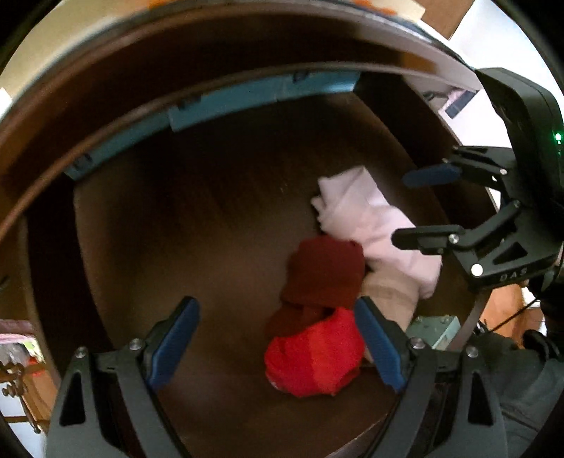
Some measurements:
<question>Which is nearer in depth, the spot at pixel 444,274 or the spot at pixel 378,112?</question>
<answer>The spot at pixel 444,274</answer>
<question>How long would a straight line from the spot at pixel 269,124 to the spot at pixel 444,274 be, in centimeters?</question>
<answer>Around 28.0 centimeters</answer>
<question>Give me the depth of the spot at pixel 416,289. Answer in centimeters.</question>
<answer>Around 15.3 centimeters</answer>
